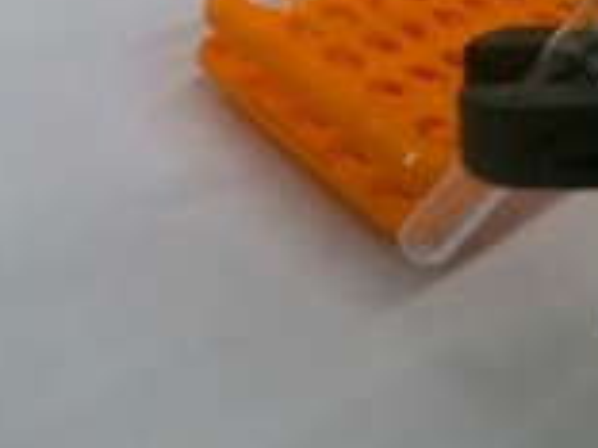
The nearer to the camera, of point 381,354 and the orange rack seen at 377,44, is point 381,354.
From point 381,67 to the orange rack seen at 377,44 it is 2.2 cm.
Of point 381,67 and point 116,446, the camera is farther from point 381,67.
Depth comparison of point 488,231 and point 404,331: the farther is point 488,231.
The estimated depth of point 392,377 from the camera is 27.8 cm.
